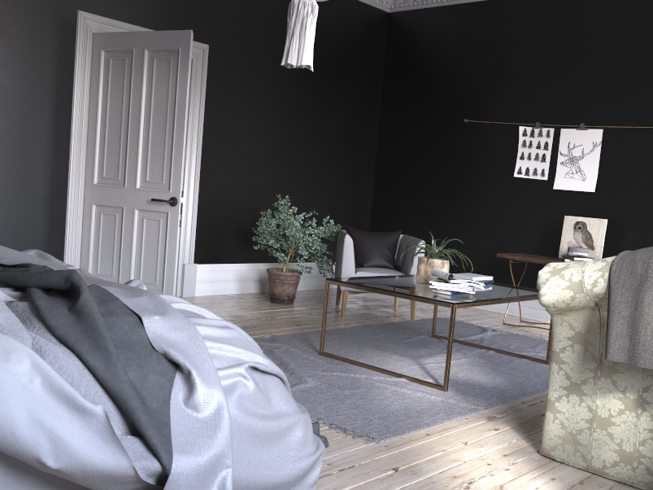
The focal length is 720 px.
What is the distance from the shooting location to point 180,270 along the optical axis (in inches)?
288

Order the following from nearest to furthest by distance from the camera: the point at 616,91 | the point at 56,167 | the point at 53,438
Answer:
the point at 53,438 < the point at 56,167 < the point at 616,91

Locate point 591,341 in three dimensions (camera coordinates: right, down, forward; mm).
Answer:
(1204, 438, 3246)

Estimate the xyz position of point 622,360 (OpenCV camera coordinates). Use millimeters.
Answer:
(1211, 474, 2921)

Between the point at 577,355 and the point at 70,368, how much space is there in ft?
7.28

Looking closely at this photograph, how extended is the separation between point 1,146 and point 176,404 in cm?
429

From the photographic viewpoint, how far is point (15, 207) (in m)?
6.02

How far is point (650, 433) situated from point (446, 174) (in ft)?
19.0

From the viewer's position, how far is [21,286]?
2.81m

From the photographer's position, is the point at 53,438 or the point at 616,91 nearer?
the point at 53,438

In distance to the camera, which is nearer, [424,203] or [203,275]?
[203,275]

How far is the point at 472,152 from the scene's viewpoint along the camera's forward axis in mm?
8396

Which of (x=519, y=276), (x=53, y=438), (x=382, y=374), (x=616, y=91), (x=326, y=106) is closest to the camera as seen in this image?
(x=53, y=438)

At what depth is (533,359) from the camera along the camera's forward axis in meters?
5.59

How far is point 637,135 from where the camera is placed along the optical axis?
7.12 metres

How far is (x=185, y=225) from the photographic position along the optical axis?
7.30 metres

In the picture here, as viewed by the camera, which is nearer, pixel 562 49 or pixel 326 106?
pixel 562 49

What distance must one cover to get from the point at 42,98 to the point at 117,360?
443 cm

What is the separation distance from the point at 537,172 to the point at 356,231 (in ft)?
7.12

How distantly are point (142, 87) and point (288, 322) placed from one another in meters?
2.36

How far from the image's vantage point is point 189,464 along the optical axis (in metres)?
2.27

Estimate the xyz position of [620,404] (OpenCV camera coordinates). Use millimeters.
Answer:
(1302, 705, 3163)

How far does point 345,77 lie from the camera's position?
877 cm
